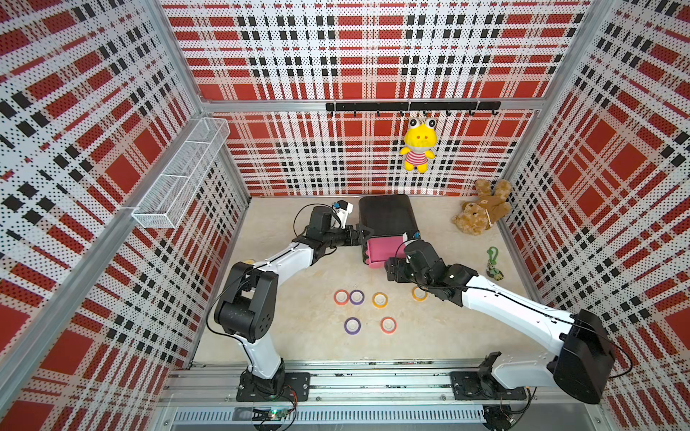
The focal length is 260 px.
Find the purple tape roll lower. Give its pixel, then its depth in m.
(352, 325), 0.866 m
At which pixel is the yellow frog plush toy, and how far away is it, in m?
(420, 140), 0.937 m
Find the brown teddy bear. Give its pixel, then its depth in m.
(474, 218), 1.042 m
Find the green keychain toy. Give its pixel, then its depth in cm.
(493, 250), 104.7 cm
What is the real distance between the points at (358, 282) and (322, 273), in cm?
14.3
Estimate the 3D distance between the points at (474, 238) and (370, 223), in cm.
46.0
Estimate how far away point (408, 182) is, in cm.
125.1
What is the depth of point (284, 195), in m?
1.29
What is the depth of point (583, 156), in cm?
79.1
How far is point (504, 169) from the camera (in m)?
1.16
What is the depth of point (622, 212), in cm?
67.5
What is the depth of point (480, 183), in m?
1.18
